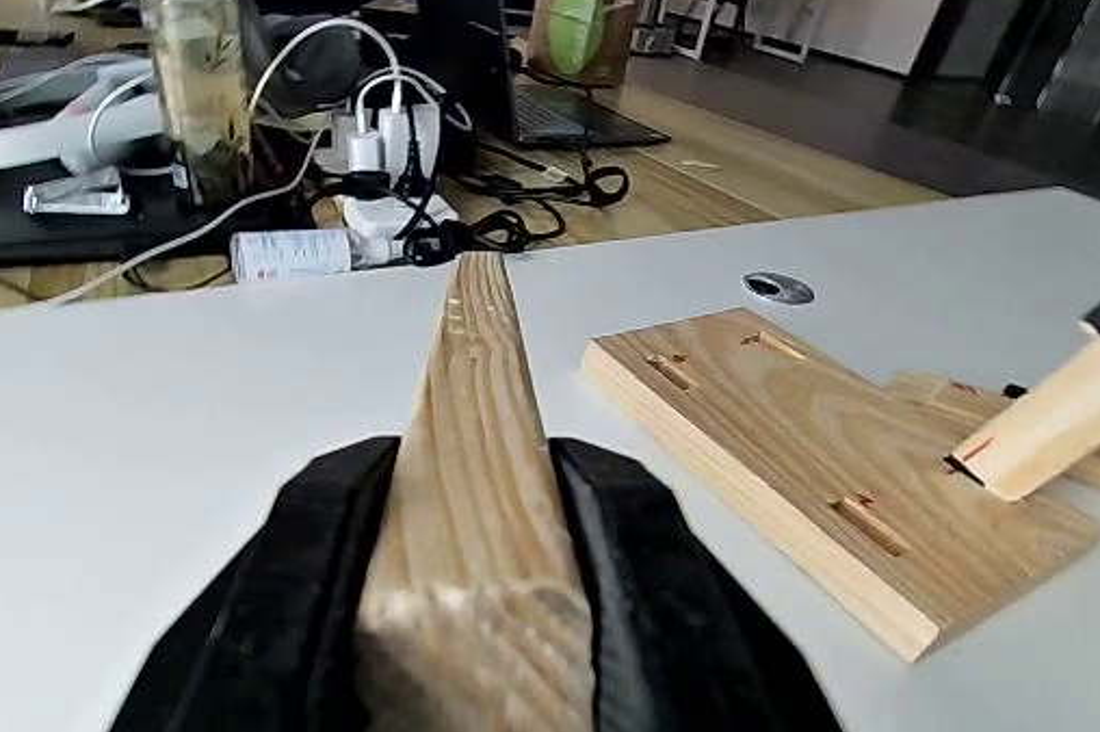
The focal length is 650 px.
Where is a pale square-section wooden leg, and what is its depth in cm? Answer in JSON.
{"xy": [477, 399], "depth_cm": 10.6}
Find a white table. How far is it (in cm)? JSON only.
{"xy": [50, 445], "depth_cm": 35.0}
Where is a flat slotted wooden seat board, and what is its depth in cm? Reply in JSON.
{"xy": [828, 453], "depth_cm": 34.8}
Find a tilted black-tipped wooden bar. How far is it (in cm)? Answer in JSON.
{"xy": [1066, 406], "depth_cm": 29.5}
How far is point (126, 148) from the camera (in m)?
0.576
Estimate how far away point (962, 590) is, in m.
0.282
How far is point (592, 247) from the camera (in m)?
0.608
